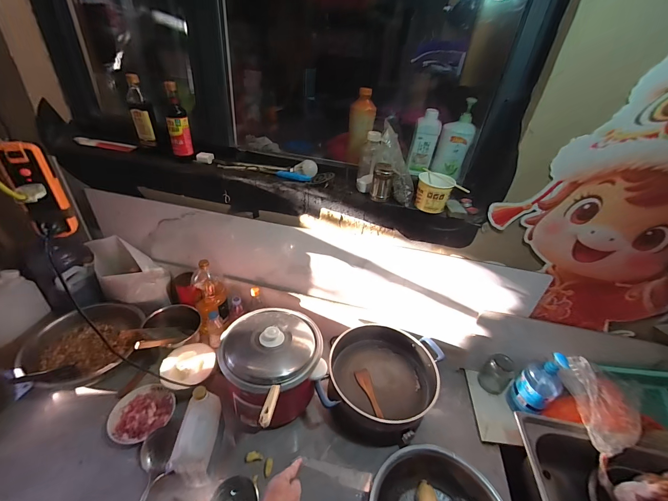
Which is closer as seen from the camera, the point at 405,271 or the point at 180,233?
the point at 405,271

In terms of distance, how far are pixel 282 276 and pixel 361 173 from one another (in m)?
0.49

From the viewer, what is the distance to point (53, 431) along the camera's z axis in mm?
877

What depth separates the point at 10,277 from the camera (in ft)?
3.22

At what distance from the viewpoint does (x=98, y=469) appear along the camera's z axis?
79.6 centimetres

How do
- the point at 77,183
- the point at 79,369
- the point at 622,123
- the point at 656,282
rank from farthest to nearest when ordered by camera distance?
the point at 77,183, the point at 79,369, the point at 656,282, the point at 622,123

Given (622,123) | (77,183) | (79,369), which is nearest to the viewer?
(622,123)

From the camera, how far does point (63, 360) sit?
3.313ft

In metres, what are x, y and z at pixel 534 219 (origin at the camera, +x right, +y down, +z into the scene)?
(0.583, -0.090, 0.851)

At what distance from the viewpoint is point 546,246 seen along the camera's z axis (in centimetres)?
87.8

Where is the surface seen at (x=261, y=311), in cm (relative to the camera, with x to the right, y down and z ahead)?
(-24.8, 21.0, 100.3)

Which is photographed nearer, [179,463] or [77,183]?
[179,463]

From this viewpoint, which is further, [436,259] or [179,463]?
[436,259]

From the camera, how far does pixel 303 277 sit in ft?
3.64

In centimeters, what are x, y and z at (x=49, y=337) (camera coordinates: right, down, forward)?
(-99.7, 30.7, 102.8)

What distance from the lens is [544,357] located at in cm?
108.0

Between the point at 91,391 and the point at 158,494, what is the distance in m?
0.44

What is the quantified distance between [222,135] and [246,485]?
1032mm

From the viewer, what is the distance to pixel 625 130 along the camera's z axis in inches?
26.94

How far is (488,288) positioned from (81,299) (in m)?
1.48

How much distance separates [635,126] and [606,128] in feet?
0.16

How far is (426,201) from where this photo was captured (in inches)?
34.23

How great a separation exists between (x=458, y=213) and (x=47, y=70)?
4.797 feet
